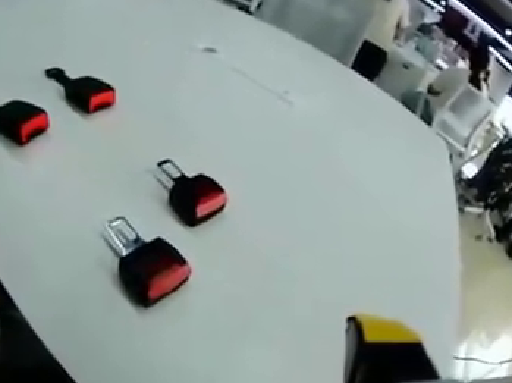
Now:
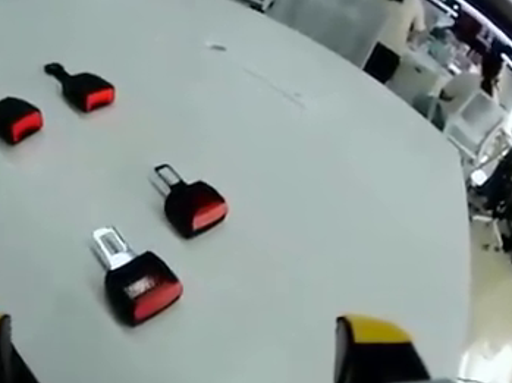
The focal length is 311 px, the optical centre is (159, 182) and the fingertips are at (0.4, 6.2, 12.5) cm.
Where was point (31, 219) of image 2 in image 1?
[44, 213]
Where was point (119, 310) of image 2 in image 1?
[133, 292]
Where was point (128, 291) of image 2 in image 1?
[140, 274]
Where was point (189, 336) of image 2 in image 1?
[198, 319]
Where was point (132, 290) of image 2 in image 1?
[144, 273]
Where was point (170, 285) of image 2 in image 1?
[179, 267]
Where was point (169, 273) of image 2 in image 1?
[178, 256]
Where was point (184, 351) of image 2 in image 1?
[194, 330]
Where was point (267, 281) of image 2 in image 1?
[267, 265]
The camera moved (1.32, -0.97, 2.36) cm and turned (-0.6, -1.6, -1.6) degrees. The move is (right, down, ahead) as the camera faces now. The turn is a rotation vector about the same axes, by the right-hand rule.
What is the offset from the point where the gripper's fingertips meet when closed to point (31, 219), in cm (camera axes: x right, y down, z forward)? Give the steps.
In image 1: (44, 213)
Lens distortion: too large to triangulate
Depth by eye ≈ 27.2 cm
Right of the camera ≈ -11.9 cm
Down from the camera ≈ 3.4 cm
Offset = (right, down, depth) − fingertips = (-11.9, 3.4, 27.2) − (0.4, 6.2, 12.5) = (-12.3, -2.8, 14.7) cm
Would the fingertips close on that exact spot? no
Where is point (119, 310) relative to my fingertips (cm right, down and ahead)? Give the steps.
In image 1: (133, 292)
Lens distortion: too large to triangulate
Depth by eye ≈ 22.9 cm
Right of the camera ≈ -3.1 cm
Down from the camera ≈ 10.1 cm
Offset = (right, down, depth) − fingertips = (-3.1, 10.1, 22.9) − (0.4, 6.2, 12.5) = (-3.5, 3.9, 10.4) cm
Would the fingertips close on that exact spot? no
